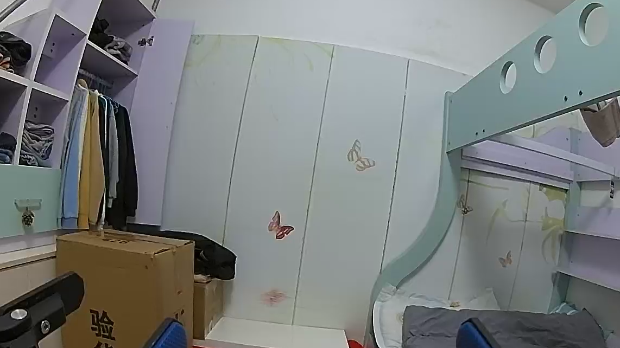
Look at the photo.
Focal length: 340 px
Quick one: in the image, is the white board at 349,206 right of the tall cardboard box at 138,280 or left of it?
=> right
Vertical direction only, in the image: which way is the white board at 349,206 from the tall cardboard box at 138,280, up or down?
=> up
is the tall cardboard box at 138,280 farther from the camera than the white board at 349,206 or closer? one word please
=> closer
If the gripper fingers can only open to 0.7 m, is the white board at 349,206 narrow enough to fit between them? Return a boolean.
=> true
